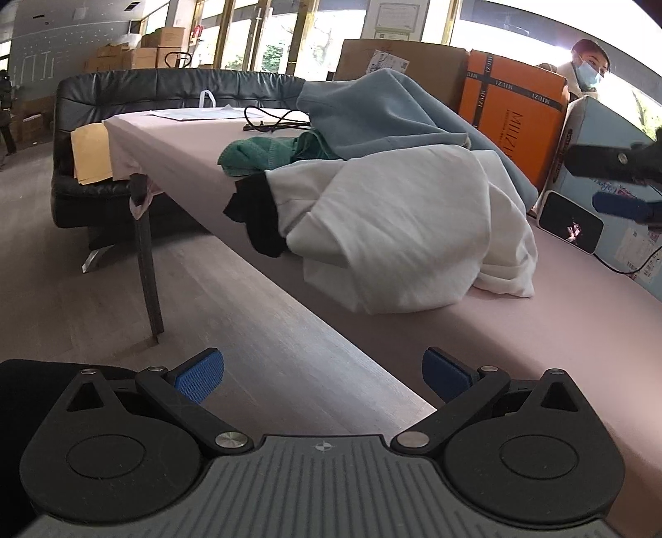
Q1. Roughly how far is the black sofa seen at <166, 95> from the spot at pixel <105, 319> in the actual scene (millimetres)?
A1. Approx. 1291 mm.

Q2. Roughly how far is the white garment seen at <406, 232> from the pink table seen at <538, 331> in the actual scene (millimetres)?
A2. Approx. 133 mm.

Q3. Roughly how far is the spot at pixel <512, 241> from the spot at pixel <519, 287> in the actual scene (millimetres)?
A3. Approx. 39 mm.

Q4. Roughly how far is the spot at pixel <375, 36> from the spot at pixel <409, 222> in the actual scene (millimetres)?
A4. Approx. 2257 mm.

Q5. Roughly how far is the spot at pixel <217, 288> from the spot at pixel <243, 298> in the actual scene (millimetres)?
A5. Approx. 133 mm.

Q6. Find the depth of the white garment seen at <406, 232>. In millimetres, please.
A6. Approx. 165 mm.

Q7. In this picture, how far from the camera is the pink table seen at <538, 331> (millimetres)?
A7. Approx. 185 mm.

